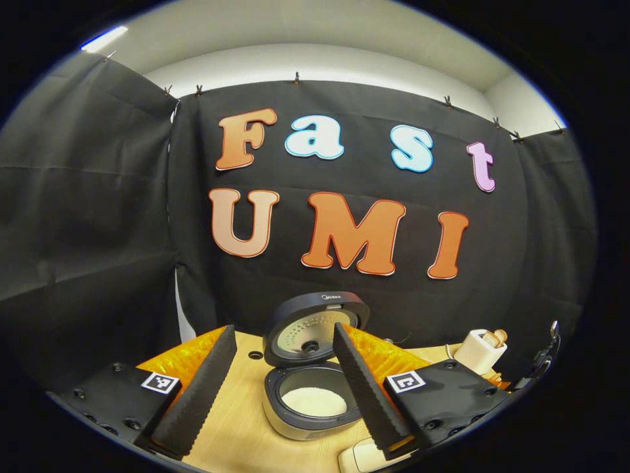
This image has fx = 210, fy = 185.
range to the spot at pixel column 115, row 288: 18.7 inches
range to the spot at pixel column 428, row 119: 28.3 inches
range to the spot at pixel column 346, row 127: 29.5 inches
